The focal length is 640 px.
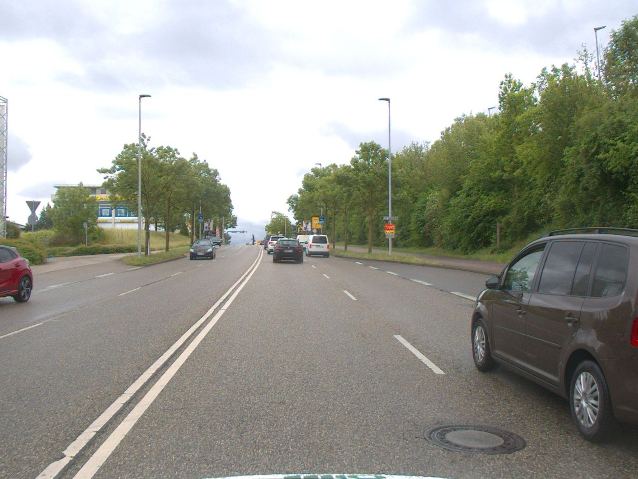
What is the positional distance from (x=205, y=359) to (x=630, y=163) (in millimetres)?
18789

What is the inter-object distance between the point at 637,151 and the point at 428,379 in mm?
17457

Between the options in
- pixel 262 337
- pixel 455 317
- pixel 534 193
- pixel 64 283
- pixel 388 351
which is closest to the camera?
pixel 388 351

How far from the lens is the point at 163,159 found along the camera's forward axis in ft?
150

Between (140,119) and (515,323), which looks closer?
(515,323)

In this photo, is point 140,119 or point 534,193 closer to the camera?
point 534,193

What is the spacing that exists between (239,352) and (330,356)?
1224mm

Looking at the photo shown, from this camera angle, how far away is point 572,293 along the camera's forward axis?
5.70 m

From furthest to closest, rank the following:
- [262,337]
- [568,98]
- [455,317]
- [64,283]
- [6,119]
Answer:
[6,119]
[568,98]
[64,283]
[455,317]
[262,337]

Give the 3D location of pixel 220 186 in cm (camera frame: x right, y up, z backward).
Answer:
(-1121, 571, -7268)

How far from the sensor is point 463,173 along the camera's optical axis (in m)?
43.5

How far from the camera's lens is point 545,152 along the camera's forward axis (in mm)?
30927

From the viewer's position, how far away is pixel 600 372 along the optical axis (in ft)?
17.0

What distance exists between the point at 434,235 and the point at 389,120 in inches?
564

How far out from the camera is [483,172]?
129ft

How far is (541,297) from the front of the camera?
6479 millimetres

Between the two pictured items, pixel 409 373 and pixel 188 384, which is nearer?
pixel 188 384

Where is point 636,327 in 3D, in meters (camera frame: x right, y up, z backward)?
(2.21, -0.58, -4.55)

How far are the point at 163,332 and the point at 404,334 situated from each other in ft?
12.8

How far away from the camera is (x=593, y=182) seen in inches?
933

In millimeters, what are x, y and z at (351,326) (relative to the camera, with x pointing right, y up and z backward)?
(554, -1440, -11203)

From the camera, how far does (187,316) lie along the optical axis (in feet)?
40.7

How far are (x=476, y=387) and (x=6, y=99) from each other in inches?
1591
